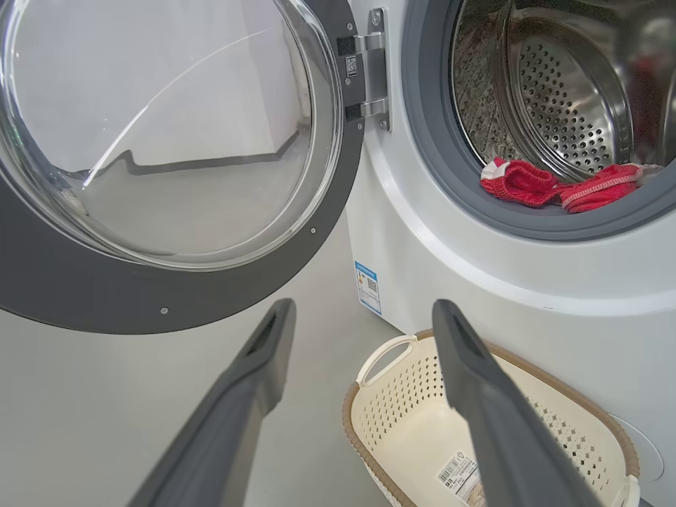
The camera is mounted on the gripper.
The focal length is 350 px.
From the camera's point of view, which is nearer: the point at column 580, row 217 or the point at column 213, row 334?
The point at column 580, row 217.
Range to the point at column 295, row 380?
631 mm.
What depth does the camera see the point at column 655, row 291 at?
292 mm.
Estimate depth: the point at column 134, row 446.
544 mm.
